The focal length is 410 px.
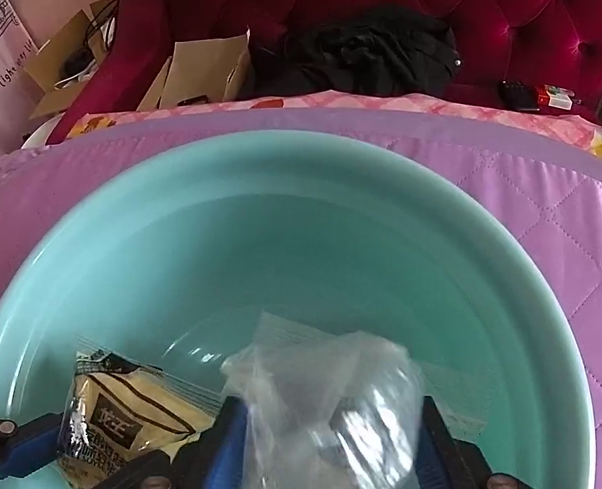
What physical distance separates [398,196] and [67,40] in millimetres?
1316

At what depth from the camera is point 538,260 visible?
0.228 metres

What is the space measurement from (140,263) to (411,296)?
0.468 ft

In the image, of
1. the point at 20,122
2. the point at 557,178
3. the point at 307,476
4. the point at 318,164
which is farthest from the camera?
the point at 20,122

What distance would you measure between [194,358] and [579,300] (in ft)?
0.781

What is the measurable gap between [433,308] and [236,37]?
2.992ft

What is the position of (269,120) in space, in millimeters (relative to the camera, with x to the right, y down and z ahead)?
(-28, -106, 337)

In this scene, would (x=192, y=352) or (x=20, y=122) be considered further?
(x=20, y=122)

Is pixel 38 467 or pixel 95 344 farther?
pixel 95 344

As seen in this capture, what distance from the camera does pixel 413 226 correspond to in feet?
0.539

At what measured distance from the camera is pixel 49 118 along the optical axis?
3.143 feet

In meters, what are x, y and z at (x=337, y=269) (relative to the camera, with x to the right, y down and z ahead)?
(0.018, 0.012, 0.205)

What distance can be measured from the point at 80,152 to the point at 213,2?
70.2 centimetres

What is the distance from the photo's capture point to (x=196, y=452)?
3.32 inches

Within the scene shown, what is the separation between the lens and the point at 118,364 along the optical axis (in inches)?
6.12

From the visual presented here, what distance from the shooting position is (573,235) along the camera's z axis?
23.0 cm

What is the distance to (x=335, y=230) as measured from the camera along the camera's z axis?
7.59 inches

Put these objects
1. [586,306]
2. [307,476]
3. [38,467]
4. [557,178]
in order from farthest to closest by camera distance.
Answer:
[557,178], [586,306], [38,467], [307,476]

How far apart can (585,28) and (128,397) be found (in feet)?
3.498

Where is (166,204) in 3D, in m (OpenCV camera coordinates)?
(-0.069, -0.022, 0.203)

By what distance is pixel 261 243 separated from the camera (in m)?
0.214

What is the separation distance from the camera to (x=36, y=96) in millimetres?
1220

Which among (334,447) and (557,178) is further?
(557,178)
